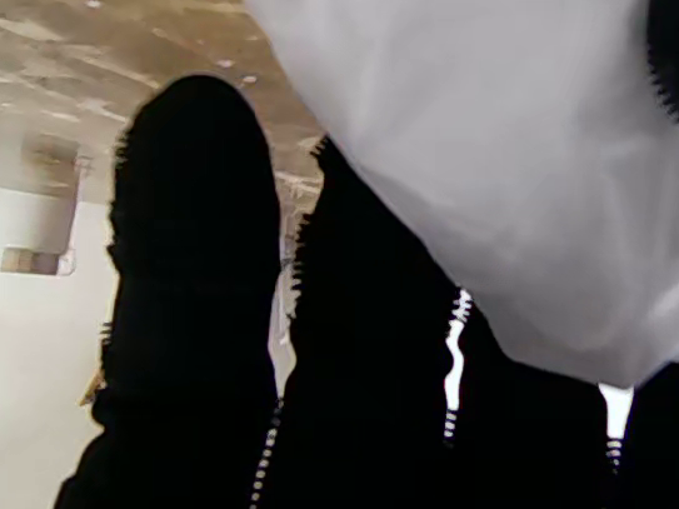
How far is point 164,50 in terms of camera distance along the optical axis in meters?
0.180

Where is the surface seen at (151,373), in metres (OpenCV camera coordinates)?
(-0.024, 0.016, 0.102)

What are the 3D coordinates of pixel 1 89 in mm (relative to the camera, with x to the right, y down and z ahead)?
(-103, -53, 237)

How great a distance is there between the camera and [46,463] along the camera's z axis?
62.9 centimetres

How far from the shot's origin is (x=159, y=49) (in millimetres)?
179

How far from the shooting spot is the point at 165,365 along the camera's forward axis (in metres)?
0.102

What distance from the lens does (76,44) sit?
184 mm

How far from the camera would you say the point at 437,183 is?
0.292ft

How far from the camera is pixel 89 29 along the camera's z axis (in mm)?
170

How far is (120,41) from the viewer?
178 mm

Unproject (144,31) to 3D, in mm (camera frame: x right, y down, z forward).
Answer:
(-44, -52, 167)

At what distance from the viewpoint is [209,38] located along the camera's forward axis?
167 mm
